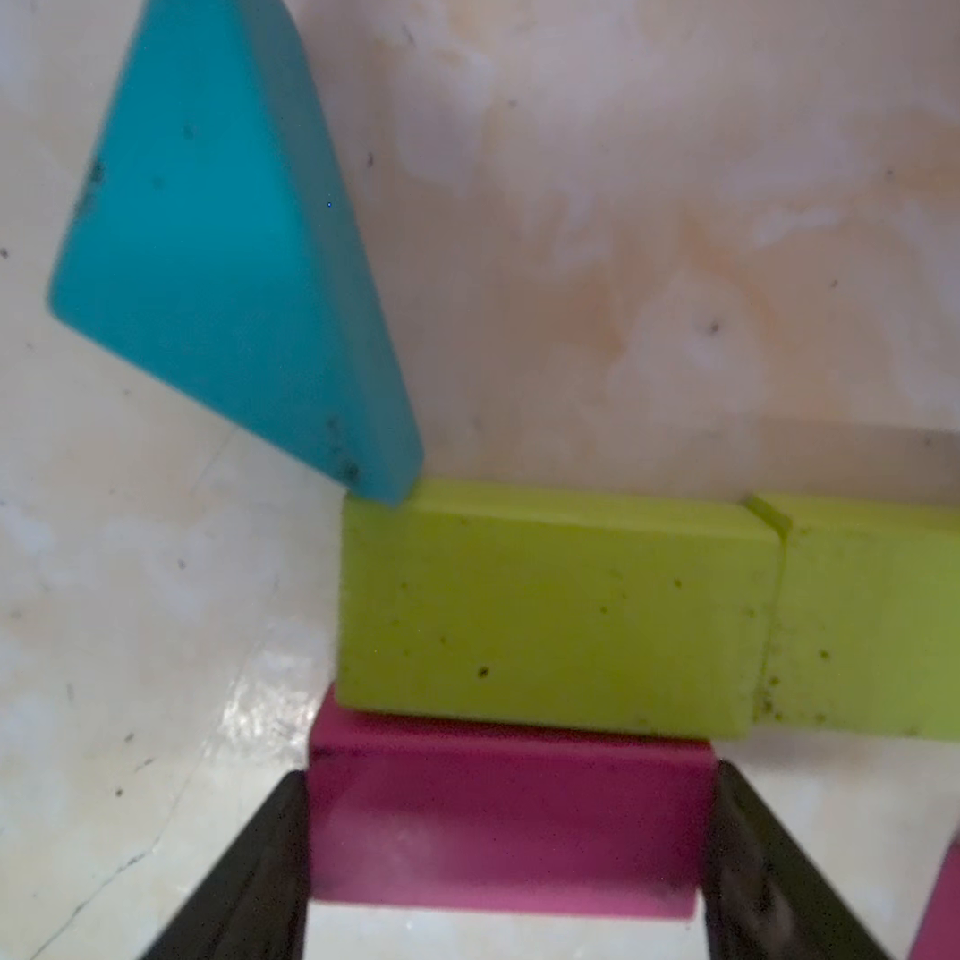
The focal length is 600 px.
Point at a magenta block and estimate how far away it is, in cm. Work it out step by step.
Location: (454, 814)
Opposite edges: (310, 794), (704, 846)
Apparent span = sqrt((704 - 310)**2 + (846 - 794)**2) = 397 px
Real span ~ 5.9 cm
Depth = focal length * real span / apparent span = 600 * 5.9 / 397 = 8.9 cm
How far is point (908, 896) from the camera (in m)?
0.109
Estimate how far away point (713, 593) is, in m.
0.083
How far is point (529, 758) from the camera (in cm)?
8.7
